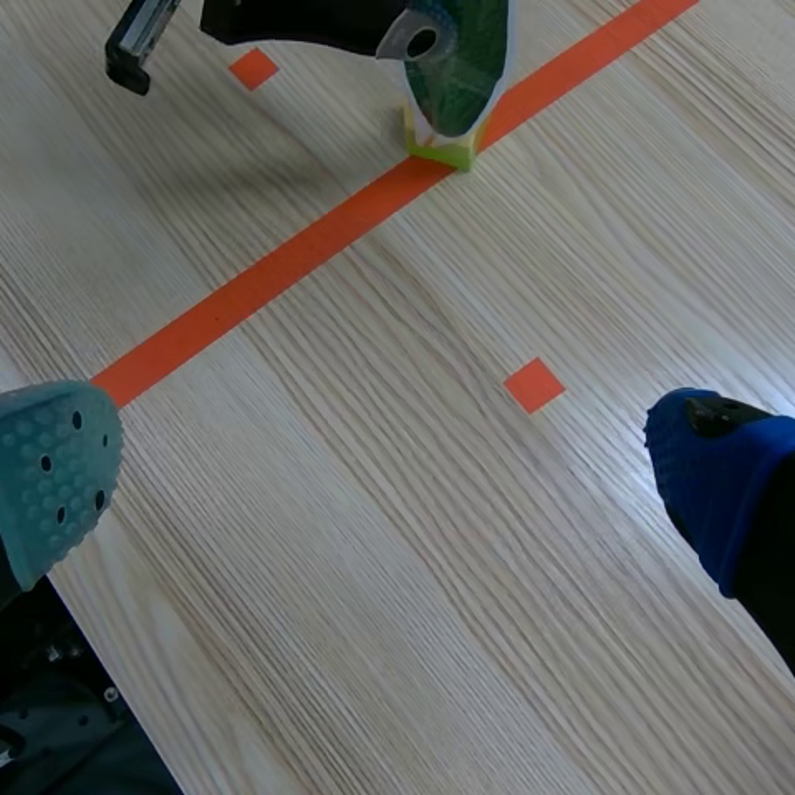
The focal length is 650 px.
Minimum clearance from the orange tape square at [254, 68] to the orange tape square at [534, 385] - 0.199 m
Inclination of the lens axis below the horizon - 74 deg
